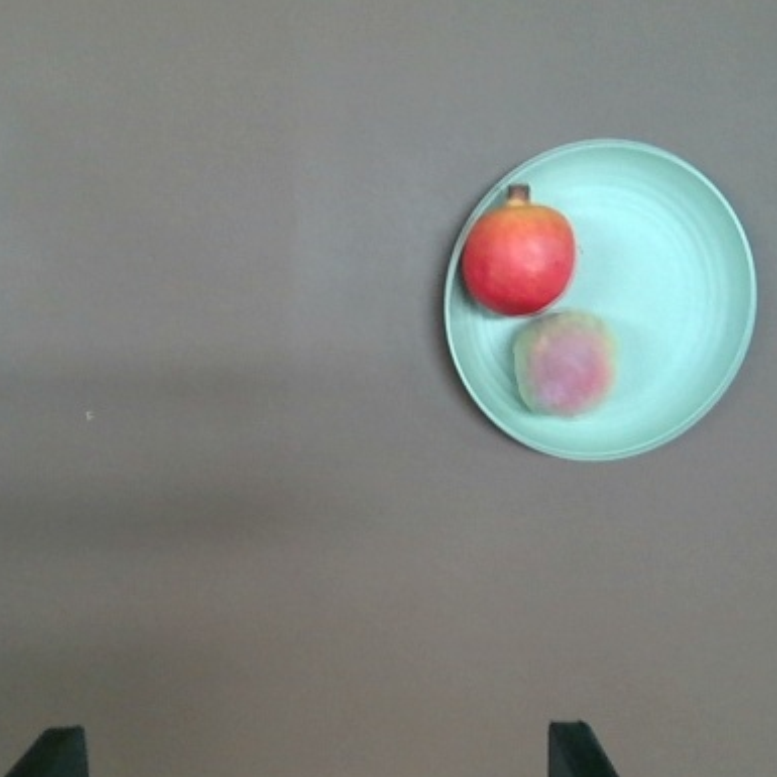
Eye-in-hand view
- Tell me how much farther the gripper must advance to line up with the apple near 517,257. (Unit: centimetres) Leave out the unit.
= 38.5
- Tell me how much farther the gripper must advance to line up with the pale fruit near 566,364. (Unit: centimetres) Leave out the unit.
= 38.7
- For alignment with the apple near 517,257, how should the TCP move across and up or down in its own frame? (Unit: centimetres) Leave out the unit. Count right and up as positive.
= (+11.4, +14.9)
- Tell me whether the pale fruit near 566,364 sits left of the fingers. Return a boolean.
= False
